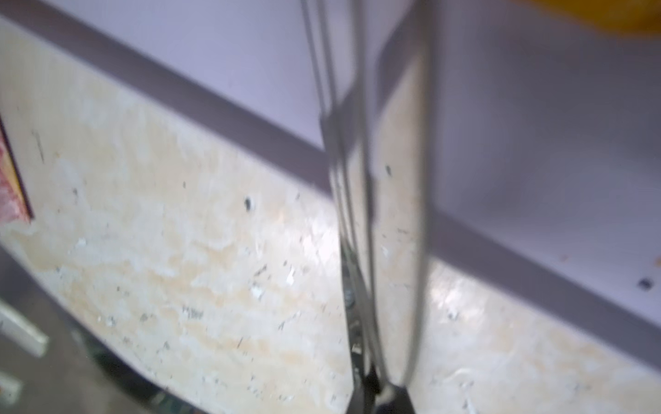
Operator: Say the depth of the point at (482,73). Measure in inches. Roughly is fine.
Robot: ~4 inches
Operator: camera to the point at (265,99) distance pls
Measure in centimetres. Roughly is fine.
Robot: ~13 centimetres
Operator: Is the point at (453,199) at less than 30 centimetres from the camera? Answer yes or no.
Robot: yes
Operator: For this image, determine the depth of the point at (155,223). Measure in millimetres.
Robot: ~180 millimetres
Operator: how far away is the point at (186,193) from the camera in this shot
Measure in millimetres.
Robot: ~164 millimetres
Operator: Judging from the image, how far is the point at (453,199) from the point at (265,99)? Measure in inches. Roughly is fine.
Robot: ~3 inches
